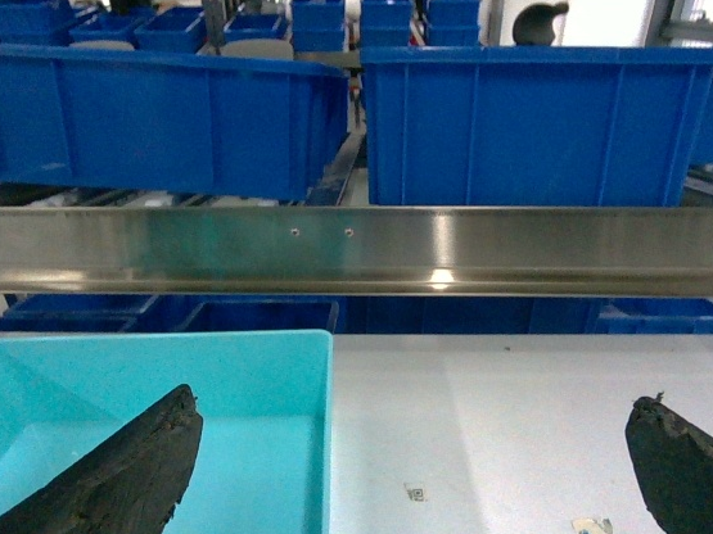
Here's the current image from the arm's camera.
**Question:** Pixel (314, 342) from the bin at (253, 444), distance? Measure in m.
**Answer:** 0.109 meters

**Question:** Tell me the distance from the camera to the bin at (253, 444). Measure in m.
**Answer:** 0.467 meters

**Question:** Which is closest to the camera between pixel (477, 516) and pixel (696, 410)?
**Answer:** pixel (477, 516)

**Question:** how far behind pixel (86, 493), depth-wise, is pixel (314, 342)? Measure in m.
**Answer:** 0.428 meters

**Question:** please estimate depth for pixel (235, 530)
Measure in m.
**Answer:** 0.392 meters

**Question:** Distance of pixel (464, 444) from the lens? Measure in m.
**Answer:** 0.469 meters

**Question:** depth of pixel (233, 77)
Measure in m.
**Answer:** 0.601 meters

